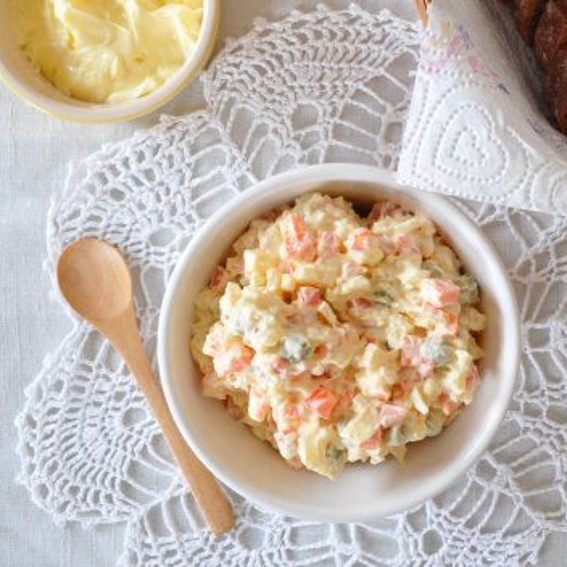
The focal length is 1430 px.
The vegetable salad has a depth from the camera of 478 mm.
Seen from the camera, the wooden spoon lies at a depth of 542 mm.
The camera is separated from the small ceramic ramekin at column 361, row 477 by 504 mm.
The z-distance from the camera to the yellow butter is 531 mm.
